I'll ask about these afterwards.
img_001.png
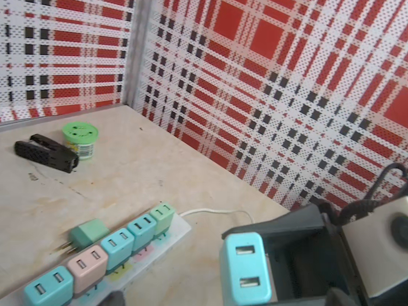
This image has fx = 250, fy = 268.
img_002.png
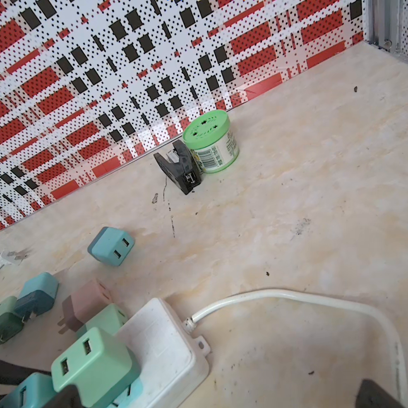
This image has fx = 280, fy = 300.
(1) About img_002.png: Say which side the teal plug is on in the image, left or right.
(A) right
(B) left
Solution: B
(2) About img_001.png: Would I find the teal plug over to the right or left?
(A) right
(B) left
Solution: B
